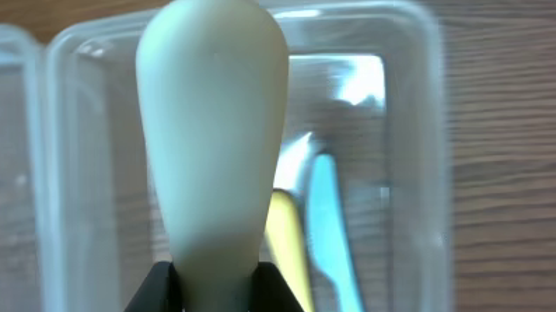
What's the z-distance of point (240, 56) from the camera? Tell me briefly.
Point (240, 56) sits about 67 mm away.
Give me the range from the camera to point (423, 104). Tell me briefly.
288 mm from the camera.
More than 660 mm between the camera and point (91, 204)? Yes or no?
No
Point (200, 80) closer than point (77, 206)? Yes or no?
Yes
